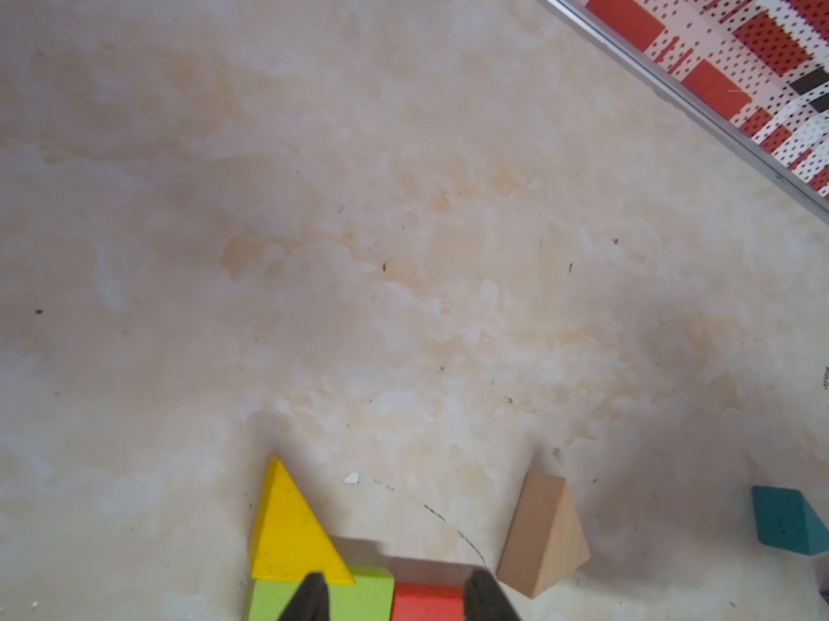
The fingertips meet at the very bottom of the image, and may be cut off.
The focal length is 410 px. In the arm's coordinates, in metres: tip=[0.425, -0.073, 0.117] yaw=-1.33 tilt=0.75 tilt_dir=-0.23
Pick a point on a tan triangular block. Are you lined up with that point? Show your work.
Tan triangular block: pixel (545, 551)
Where the gripper would land if lowered vertically: (321, 534)
Gap right in the image ~ 0.114 m
Gap up in the image ~ -0.018 m
Image right, in the arm's axes = (cos(yaw), sin(yaw)) = (cos(-1.33), sin(-1.33)) = (0.238, -0.971)
Image up, in the arm's axes = (-sin(yaw), cos(yaw)) = (0.971, 0.238)
Move = gap right * image right + gap up * image up = 0.114 * (0.238, -0.971) + (-0.018) * (0.971, 0.238) = (0.010, -0.115) m
New position = tip + move = (0.425, -0.073) + (0.010, -0.115) = (0.435, -0.188) m
Length of the move = sqrt(0.010**2 + (-0.115)**2) = 0.115 m
Lined up (within 0.02 m)? 0.115 >= 0.02, so no
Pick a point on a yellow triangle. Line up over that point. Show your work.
Yellow triangle: pixel (292, 548)
Where the gripper would land if lowered vertically: (321, 534)
Gap right in the image ~ -0.011 m
Gap up in the image ~ -0.004 m
Image right, in the arm's axes = (cos(yaw), sin(yaw)) = (cos(-1.33), sin(-1.33)) = (0.238, -0.971)
Image up, in the arm's axes = (-sin(yaw), cos(yaw)) = (0.971, 0.238)
Move = gap right * image right + gap up * image up = -0.011 * (0.238, -0.971) + (-0.004) * (0.971, 0.238) = (-0.007, 0.010) m
New position = tip + move = (0.425, -0.073) + (-0.007, 0.010) = (0.418, -0.063) m
Length of the move = sqrt((-0.007)**2 + 0.010**2) = 0.012 m
Lined up already (within 0.02 m)? 0.012 < 0.02, so yes
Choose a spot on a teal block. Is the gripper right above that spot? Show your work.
Teal block: pixel (791, 528)
Where the gripper would land if lowered vertically: (321, 534)
Gap right in the image ~ 0.331 m
Gap up in the image ~ -0.025 m
Image right, in the arm's axes = (cos(yaw), sin(yaw)) = (cos(-1.33), sin(-1.33)) = (0.238, -0.971)
Image up, in the arm's axes = (-sin(yaw), cos(yaw)) = (0.971, 0.238)
Move = gap right * image right + gap up * image up = 0.331 * (0.238, -0.971) + (-0.025) * (0.971, 0.238) = (0.055, -0.327) m
New position = tip + move = (0.425, -0.073) + (0.055, -0.327) = (0.480, -0.400) m
Length of the move = sqrt(0.055**2 + (-0.327)**2) = 0.332 m
Lined up (within 0.02 m)? 0.332 >= 0.02, so no
